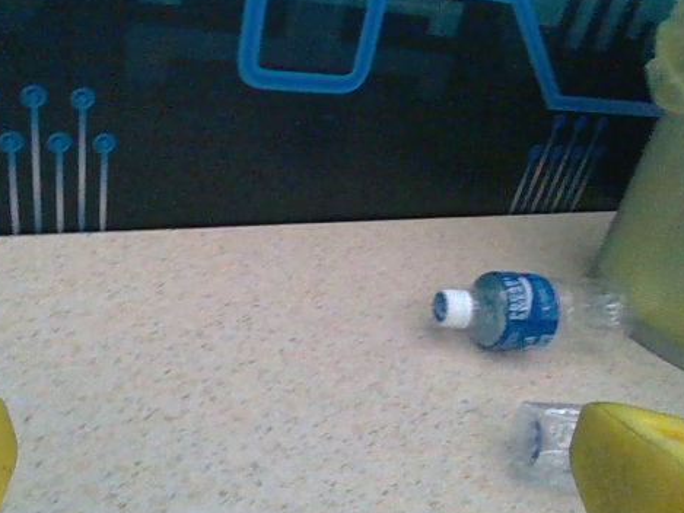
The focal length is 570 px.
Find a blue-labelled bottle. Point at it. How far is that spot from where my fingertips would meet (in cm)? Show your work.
Where the fingertips would meet: at (290, 430), depth ≈ 9.3 cm
Blue-labelled bottle: at (511, 309), depth ≈ 43.9 cm
Forward = object depth - fingertip depth = 43.9 - 9.3 = 34.6 cm
Right of the fingertips ≈ 17.6 cm
Down from the fingertips ≈ 3.4 cm
Distance = √(forward² + right² + down²) = √(34.6² + 17.6² + 3.4²) = 39.0 cm
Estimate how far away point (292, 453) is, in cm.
34.9
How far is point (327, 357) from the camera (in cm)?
43.1
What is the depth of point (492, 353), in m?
0.47
